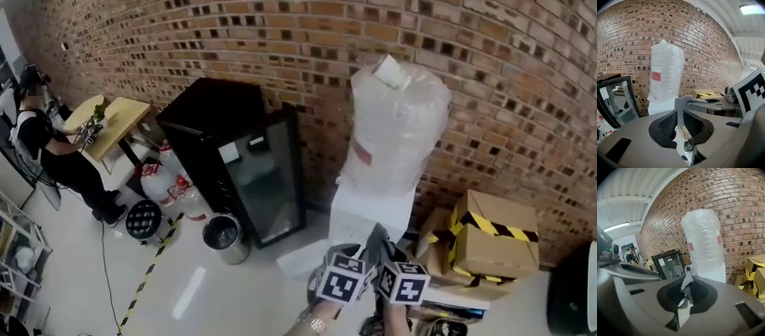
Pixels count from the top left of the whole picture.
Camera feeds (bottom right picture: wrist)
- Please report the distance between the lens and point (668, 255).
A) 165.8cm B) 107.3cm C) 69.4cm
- C
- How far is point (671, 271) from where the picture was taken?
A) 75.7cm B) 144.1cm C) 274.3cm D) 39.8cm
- A
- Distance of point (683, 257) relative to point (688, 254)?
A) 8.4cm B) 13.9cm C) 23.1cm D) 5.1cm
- B
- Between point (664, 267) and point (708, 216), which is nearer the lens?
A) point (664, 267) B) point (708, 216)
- B
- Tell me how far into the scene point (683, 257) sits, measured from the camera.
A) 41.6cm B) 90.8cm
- B
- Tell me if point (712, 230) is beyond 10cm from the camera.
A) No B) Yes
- B
